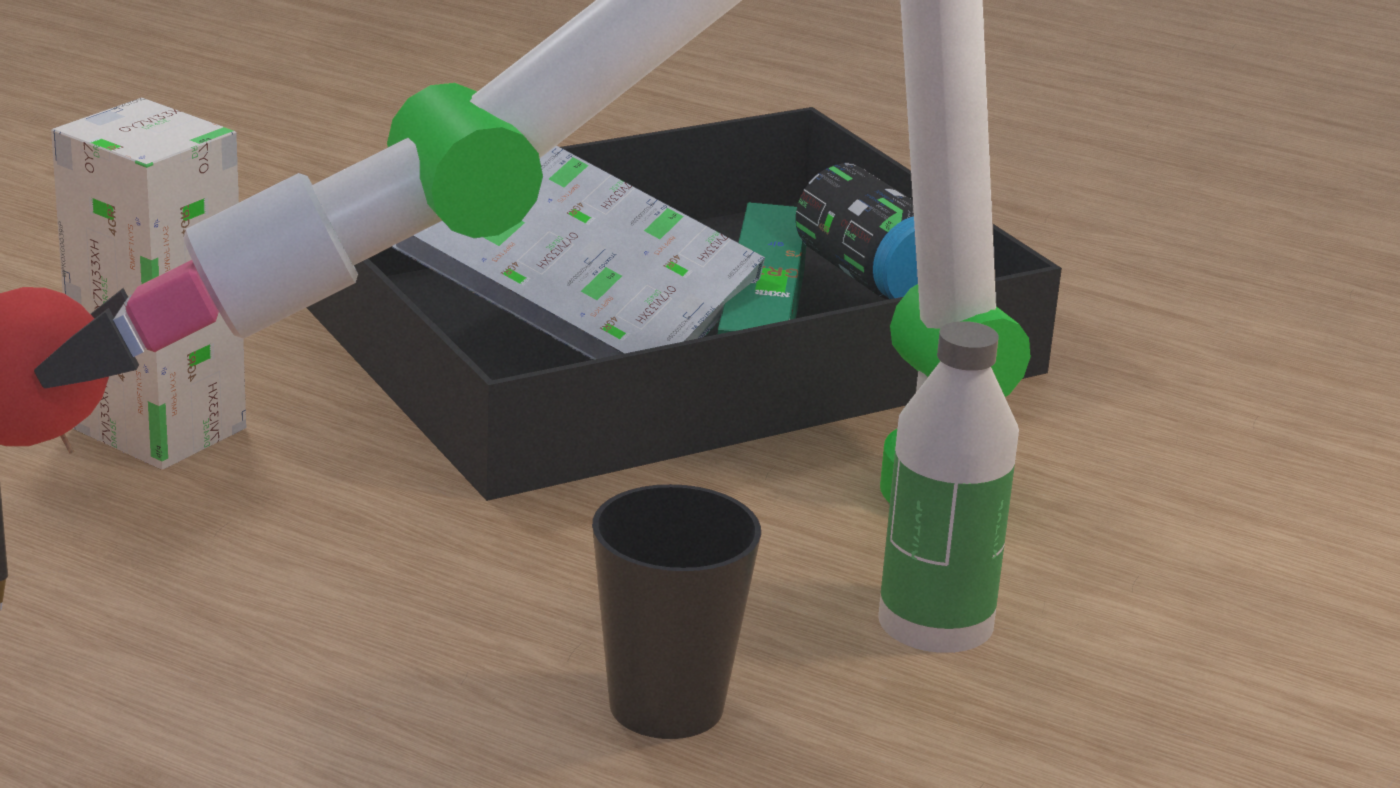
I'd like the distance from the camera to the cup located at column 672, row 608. ~1.20 metres
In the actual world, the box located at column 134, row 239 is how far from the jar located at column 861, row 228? ~0.46 metres
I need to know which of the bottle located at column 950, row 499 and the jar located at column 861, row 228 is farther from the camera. the jar
